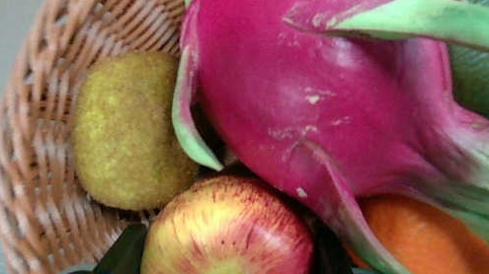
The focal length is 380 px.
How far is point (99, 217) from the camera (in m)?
0.17
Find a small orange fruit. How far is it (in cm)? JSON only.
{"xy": [431, 241], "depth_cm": 14.6}
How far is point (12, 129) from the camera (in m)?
0.14
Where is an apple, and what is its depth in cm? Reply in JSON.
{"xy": [226, 273], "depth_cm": 13.6}
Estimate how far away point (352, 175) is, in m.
0.13
